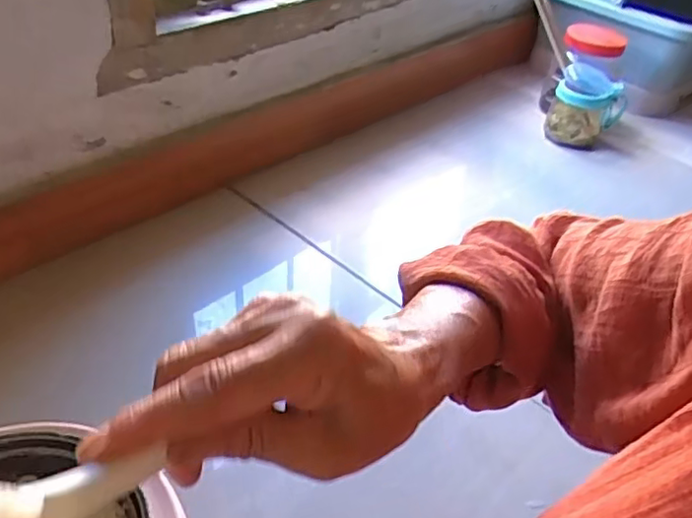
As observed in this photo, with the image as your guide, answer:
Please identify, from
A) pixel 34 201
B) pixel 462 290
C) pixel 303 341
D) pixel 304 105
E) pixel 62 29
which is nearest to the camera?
pixel 303 341

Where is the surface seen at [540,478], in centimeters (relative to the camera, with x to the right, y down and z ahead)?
(16.7, 18.8, 54.4)

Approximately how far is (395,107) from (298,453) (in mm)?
898

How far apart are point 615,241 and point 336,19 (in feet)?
2.094

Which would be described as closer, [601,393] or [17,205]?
[601,393]

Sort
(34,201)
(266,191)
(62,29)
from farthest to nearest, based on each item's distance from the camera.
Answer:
(266,191), (34,201), (62,29)

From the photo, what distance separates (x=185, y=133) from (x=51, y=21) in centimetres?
21.3

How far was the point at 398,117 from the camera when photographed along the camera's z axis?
103.6cm

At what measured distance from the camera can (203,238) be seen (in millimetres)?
815

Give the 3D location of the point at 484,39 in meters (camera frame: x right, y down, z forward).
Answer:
(0.254, -0.402, 1.166)

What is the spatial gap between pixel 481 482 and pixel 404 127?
634mm

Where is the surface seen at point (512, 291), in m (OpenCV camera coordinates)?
(0.090, 0.017, 0.343)

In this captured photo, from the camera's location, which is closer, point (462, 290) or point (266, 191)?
point (462, 290)

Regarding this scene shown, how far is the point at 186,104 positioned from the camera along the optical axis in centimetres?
76.2

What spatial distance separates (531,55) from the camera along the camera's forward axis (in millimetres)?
1244

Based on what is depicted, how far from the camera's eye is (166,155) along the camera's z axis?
77.4 centimetres

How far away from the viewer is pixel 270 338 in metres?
0.218

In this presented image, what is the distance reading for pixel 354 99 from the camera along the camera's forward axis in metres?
0.988

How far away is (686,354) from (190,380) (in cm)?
20.4

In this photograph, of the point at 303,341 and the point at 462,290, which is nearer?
the point at 303,341

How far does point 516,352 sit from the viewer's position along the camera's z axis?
35.1 cm

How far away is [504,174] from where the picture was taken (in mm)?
1029

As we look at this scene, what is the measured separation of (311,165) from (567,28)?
541mm
